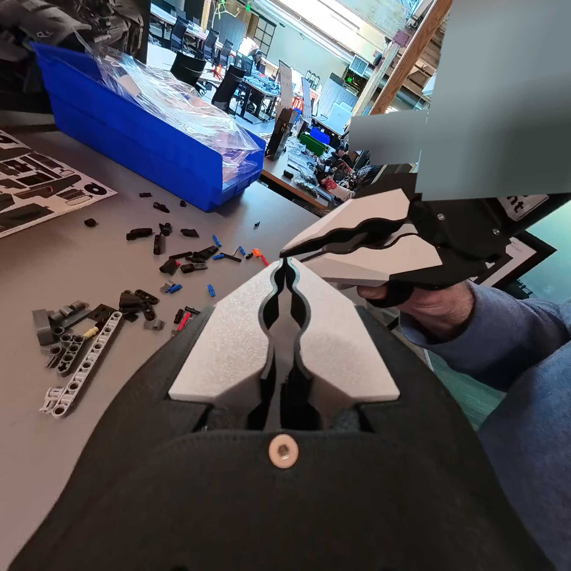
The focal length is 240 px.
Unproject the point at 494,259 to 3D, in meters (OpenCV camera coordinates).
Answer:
(0.146, -0.018, 0.167)

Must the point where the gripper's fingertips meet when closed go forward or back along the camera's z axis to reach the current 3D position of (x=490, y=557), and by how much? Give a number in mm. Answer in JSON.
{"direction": "back", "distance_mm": 115}

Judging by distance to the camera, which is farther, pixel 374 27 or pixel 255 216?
pixel 374 27

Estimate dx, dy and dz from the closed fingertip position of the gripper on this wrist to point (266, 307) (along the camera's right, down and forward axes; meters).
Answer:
(-0.008, 0.025, -0.053)

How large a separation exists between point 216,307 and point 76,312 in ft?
0.620

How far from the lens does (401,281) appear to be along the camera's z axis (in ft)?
0.498

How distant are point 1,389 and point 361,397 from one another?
0.751ft

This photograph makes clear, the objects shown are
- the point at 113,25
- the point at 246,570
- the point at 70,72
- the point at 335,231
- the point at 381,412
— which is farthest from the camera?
the point at 113,25

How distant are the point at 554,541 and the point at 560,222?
2646 mm

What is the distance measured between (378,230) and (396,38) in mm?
6936

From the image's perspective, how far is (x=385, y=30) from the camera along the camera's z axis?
15.470 ft

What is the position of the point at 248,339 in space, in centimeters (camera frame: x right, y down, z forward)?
(-1.2, 1.8, 8.0)

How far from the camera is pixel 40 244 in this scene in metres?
0.236

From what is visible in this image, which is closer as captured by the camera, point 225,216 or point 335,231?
point 335,231

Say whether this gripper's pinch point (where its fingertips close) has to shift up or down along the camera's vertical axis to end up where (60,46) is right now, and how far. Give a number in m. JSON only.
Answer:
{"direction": "up", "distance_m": 0.345}

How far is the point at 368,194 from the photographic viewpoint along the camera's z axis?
171 millimetres

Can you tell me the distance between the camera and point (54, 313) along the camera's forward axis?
19.8cm

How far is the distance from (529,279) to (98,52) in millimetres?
3010

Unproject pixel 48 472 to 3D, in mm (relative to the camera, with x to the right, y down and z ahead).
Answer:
(-140, 110, 141)

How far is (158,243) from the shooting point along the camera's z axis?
293 mm

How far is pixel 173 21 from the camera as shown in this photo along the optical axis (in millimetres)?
4651

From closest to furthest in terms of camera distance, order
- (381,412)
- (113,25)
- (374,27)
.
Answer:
(381,412) < (113,25) < (374,27)

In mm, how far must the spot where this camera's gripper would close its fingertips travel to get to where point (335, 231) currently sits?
39

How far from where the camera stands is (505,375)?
0.261m

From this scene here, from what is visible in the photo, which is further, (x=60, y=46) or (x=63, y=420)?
(x=60, y=46)

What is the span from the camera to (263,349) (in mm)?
77

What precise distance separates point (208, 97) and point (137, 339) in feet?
12.861
